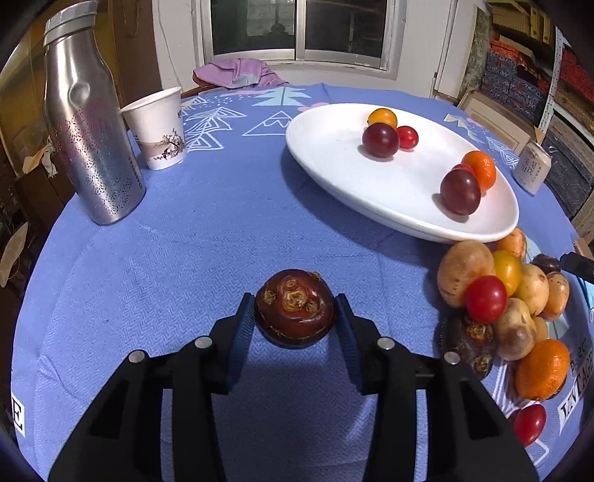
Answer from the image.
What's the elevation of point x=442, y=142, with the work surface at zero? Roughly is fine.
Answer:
Its height is 2 cm.
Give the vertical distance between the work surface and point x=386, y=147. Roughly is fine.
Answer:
Its height is 3 cm.
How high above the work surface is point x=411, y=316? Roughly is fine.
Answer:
It's 0 cm up.
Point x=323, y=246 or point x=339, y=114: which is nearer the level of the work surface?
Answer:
It's point x=323, y=246.
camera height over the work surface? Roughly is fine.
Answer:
It's 12 cm up.
